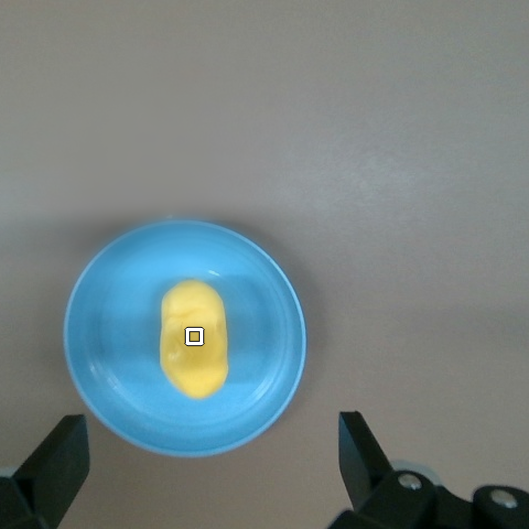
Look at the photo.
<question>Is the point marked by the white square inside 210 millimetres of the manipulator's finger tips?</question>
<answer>Yes</answer>
